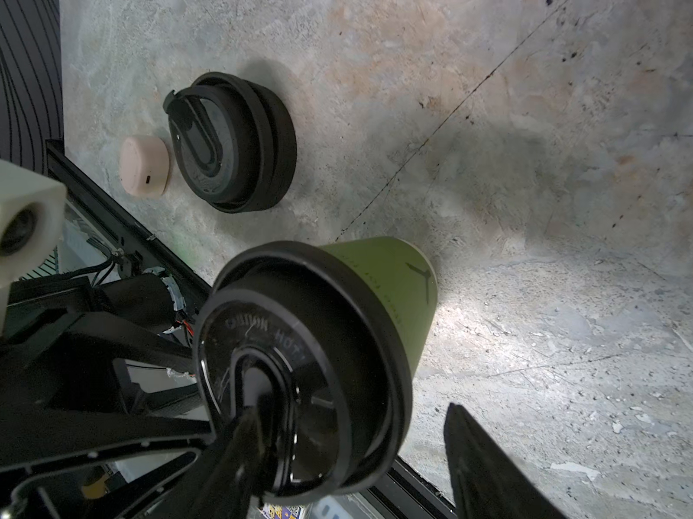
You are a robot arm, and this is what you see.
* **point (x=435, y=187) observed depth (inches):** 6.8
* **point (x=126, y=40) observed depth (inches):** 11.3
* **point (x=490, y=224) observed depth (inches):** 6.3
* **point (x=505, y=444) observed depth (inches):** 7.2
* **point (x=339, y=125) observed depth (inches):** 7.6
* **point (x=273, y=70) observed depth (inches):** 8.3
